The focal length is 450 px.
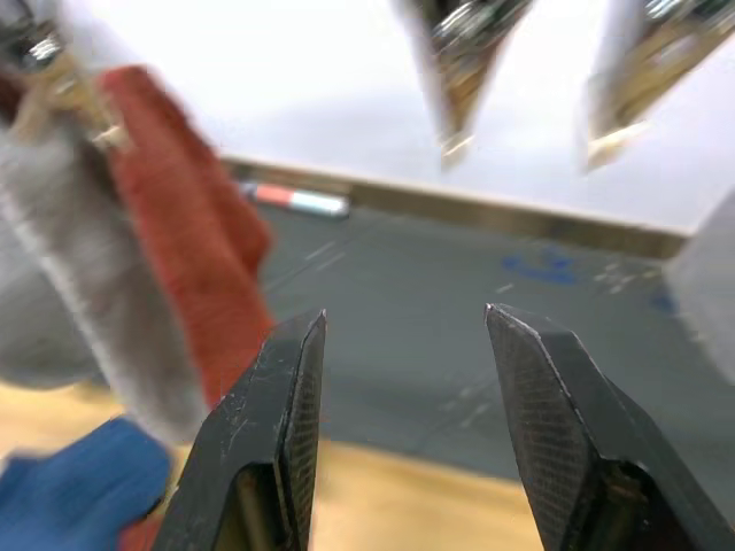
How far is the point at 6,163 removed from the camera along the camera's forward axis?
12.8cm

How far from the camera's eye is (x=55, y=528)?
0.235 metres

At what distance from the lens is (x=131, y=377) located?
0.161 meters

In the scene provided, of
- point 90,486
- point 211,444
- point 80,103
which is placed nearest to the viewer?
point 211,444

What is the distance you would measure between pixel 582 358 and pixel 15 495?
0.307 metres

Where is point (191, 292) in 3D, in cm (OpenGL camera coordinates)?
(-6.3, -0.6, -15.9)

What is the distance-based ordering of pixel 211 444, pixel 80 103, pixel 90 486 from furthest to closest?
pixel 90 486
pixel 80 103
pixel 211 444

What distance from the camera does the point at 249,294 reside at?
18.0 centimetres

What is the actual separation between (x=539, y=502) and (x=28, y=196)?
15.6 cm

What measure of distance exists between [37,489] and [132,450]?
0.052m

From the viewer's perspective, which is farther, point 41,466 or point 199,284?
point 41,466

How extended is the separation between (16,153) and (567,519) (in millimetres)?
164

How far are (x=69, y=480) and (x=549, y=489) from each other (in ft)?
0.908

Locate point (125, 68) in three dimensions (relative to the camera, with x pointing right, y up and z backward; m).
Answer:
(-0.085, 0.072, -0.154)

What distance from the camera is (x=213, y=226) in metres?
0.173

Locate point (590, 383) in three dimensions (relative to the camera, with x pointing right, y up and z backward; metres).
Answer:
(0.033, -0.016, -0.067)

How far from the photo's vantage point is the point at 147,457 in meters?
0.254

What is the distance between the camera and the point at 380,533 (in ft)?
0.780

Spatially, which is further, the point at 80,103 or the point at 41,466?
the point at 41,466

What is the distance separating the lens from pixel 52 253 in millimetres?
140

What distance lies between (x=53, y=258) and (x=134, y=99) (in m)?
0.060

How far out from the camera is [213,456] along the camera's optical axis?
0.059m

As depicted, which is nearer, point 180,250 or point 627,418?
point 627,418
